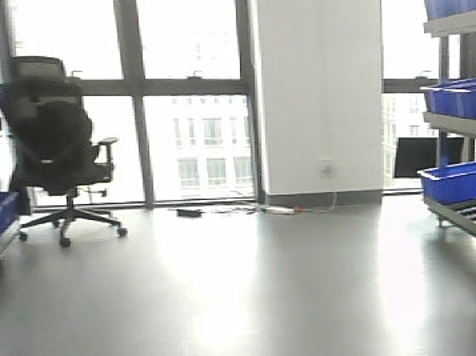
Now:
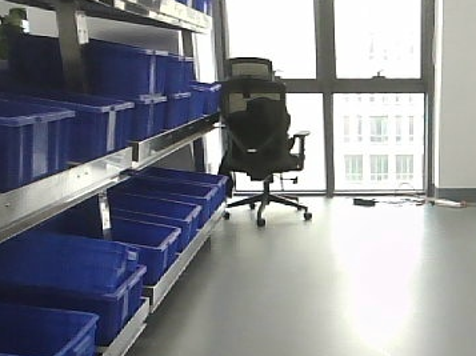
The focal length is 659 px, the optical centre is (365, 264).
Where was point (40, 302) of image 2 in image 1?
out of view
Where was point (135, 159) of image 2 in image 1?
out of view
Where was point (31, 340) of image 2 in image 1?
out of view
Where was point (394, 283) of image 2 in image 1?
[223, 302]
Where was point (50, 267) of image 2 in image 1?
out of view
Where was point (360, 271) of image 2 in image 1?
[185, 291]
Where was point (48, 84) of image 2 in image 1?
out of view
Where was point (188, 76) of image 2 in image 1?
out of view
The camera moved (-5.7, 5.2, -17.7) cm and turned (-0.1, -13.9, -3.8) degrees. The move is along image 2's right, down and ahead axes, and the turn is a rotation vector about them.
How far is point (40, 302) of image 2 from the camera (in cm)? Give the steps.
Same point in image 1: out of view, so can't triangulate
Estimated depth ≈ 187.8 cm
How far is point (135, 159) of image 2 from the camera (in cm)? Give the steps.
Same point in image 1: out of view, so can't triangulate
Estimated depth ≈ 229.4 cm
